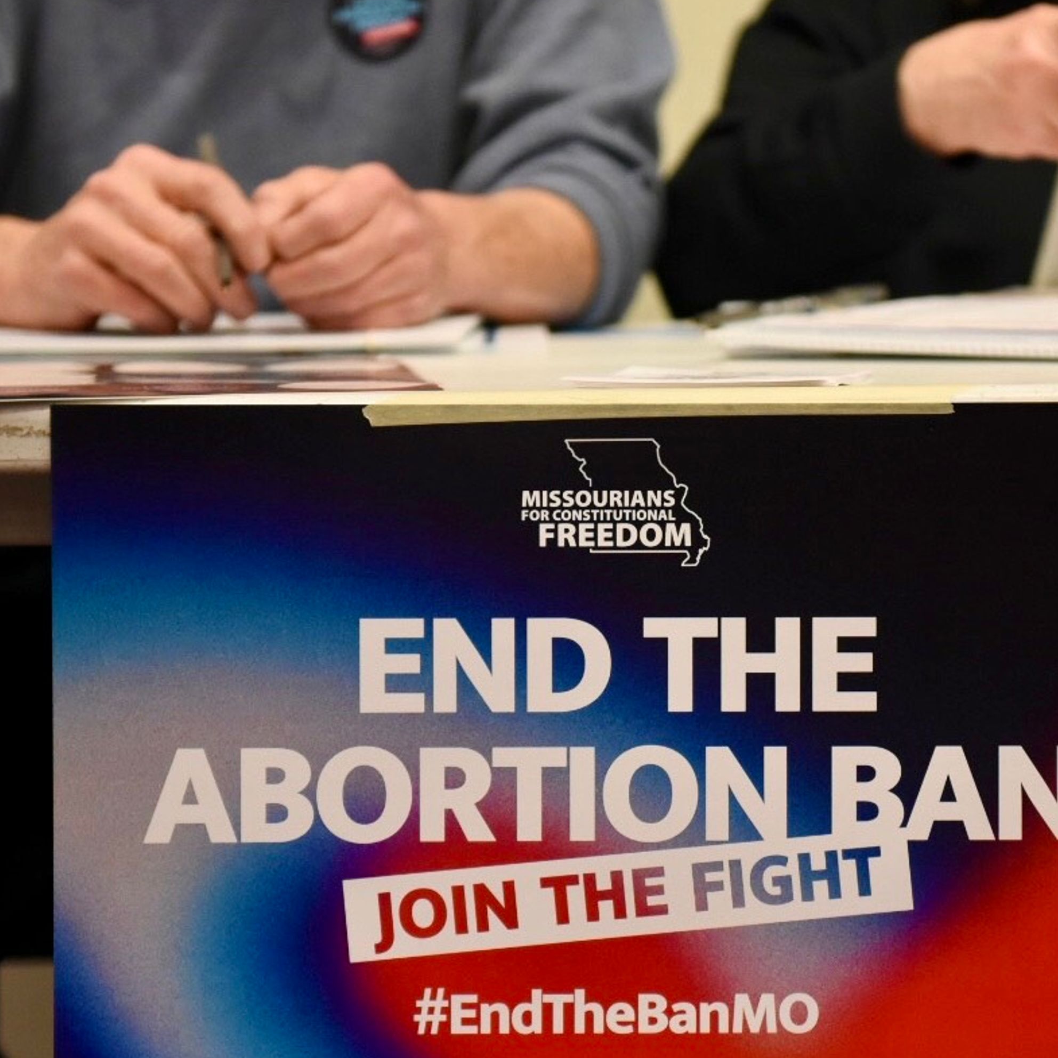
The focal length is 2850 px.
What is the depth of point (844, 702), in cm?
96.6
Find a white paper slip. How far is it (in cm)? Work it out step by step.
Position in the image: (721, 378)
Endpoints: (566, 380), (869, 376)
Apparent size = sqrt((869 - 566)^2 + (380 - 376)^2) = 303 px
Real size ≈ 11.1 cm
Depth = focal length * real size / apparent size = 2850 * 11.1 / 303 = 104.4 cm
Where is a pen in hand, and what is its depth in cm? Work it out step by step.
Position in the image: (216, 236)
Endpoints: (206, 134), (226, 285)
Apparent size = sqrt((226 - 206)^2 + (285 - 134)^2) = 152 px
Real size ≈ 7.4 cm
Depth = focal length * real size / apparent size = 2850 * 7.4 / 152 = 138.8 cm
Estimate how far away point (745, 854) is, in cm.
96.8
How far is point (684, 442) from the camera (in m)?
0.96
